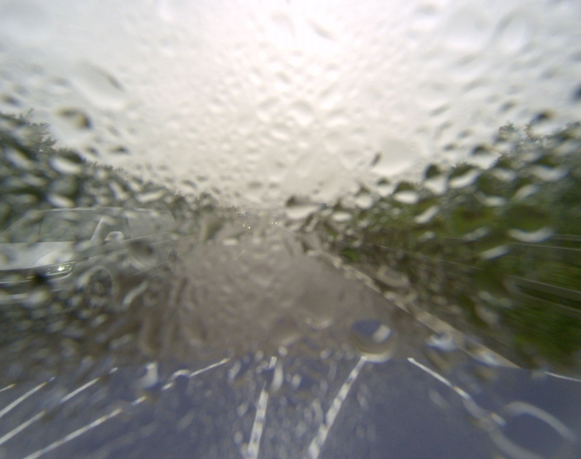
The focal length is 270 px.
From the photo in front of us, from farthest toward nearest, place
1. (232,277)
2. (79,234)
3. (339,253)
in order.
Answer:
(339,253) → (232,277) → (79,234)

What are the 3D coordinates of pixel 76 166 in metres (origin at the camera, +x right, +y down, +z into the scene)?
(-23.07, -6.75, 27.10)

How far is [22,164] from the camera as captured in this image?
19.7m

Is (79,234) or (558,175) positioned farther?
(558,175)

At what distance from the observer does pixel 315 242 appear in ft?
62.4

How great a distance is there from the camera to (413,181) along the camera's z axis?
63.4 m

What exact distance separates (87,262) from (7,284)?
0.97 meters

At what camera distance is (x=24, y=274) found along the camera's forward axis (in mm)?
3659

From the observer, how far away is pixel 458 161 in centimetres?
4950

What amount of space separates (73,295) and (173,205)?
48942 millimetres

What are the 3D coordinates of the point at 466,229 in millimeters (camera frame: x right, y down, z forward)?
(4225, -17, 6747)

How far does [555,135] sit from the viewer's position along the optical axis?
1401 inches

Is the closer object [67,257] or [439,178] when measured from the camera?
[67,257]

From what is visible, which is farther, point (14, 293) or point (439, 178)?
point (439, 178)

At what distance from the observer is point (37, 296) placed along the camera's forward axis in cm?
362

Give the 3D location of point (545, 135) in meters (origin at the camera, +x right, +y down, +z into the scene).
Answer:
(32.51, -12.10, 36.18)

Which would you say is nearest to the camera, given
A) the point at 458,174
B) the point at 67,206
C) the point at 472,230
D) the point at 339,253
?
the point at 472,230

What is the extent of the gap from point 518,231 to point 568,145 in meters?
40.2

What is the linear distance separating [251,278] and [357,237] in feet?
21.2

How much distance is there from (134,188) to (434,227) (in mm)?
40873

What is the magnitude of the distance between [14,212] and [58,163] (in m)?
7.04

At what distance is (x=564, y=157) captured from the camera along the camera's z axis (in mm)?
31807

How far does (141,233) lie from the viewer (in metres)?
6.01
